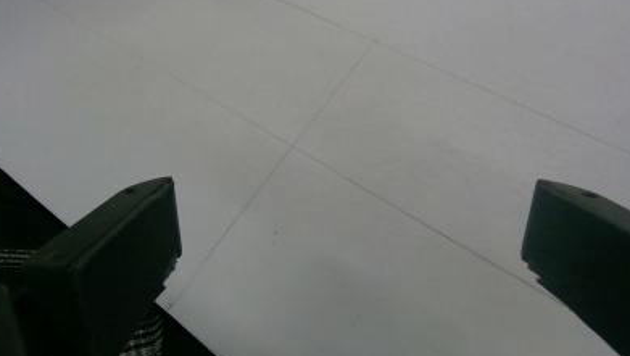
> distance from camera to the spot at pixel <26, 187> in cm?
21.1 cm
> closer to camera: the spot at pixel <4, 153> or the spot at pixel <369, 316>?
the spot at pixel <369, 316>
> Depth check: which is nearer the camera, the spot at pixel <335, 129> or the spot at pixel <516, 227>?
the spot at pixel <516, 227>
